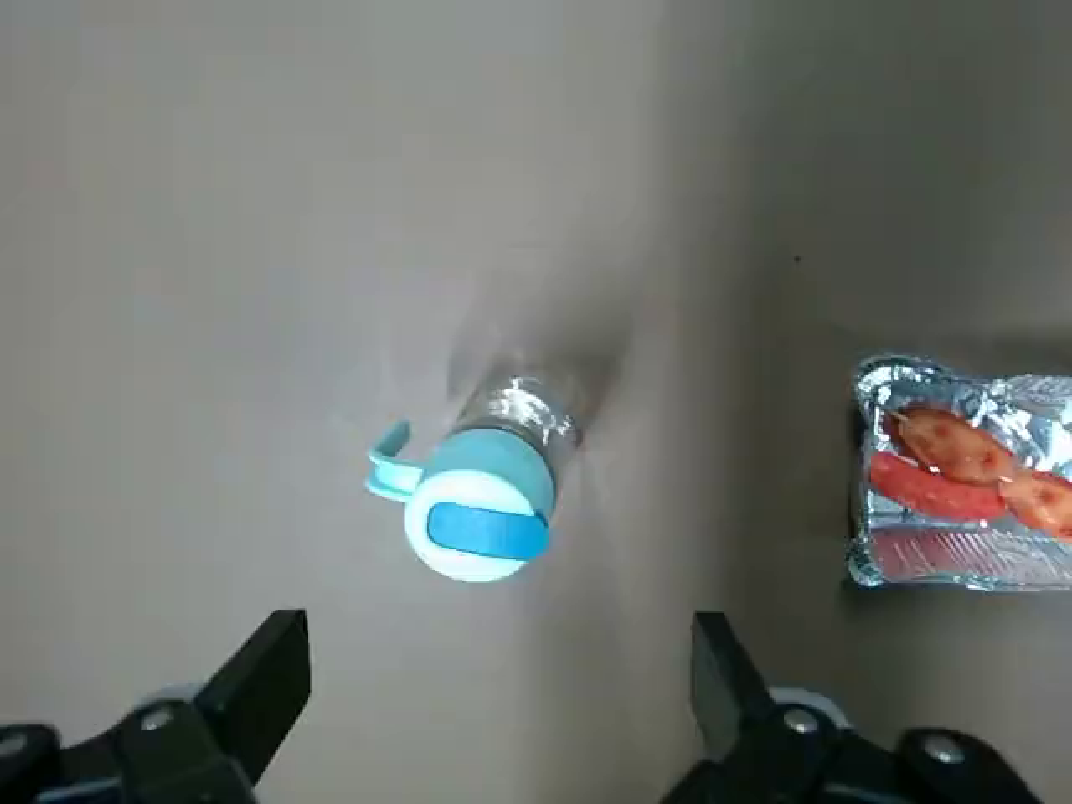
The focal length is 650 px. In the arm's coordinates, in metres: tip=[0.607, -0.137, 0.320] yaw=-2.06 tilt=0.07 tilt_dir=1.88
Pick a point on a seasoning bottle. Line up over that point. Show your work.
Seasoning bottle: at (488, 496)
Going straight down, the gripper lands at: (548, 440)
Gap right in the picture ≈ -0.023 m
Gap up in the picture ≈ -0.009 m
Picture right, in the arm's axes = (cos(yaw), sin(yaw)) = (cos(-2.06), sin(-2.06)) = (-0.470, -0.883)
Picture up, in the arm's axes = (-sin(yaw), cos(yaw)) = (0.883, -0.470)
Move = gap right × picture right + gap up × picture up = -0.023 × (-0.470, -0.883) + (-0.009) × (0.883, -0.470) = (0.003, 0.025) m
Target = tip + move = (0.607, -0.137) + (0.003, 0.025) = (0.610, -0.112) m
Length of the move = √(0.003² + 0.025²) = 0.025 m
Lined up before the move (within 0.02 m)? 0.025 ≥ 0.02, so no
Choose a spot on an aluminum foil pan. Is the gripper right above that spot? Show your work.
Aluminum foil pan: at (963, 496)
Going straight down, the gripper lands at: (548, 440)
Gap right in the picture ≈ 0.288 m
Gap up in the picture ≈ -0.065 m
Picture right, in the arm's axes = (cos(yaw), sin(yaw)) = (cos(-2.06), sin(-2.06)) = (-0.470, -0.883)
Picture up, in the arm's axes = (-sin(yaw), cos(yaw)) = (0.883, -0.470)
Move = gap right × picture right + gap up × picture up = 0.288 × (-0.470, -0.883) + (-0.065) × (0.883, -0.470) = (-0.193, -0.224) m
Target = tip + move = (0.607, -0.137) + (-0.193, -0.224) = (0.414, -0.361) m
Length of the move = √((-0.193)² + (-0.224)²) = 0.296 m
Lined up (within 0.02 m)? 0.296 ≥ 0.02, so no
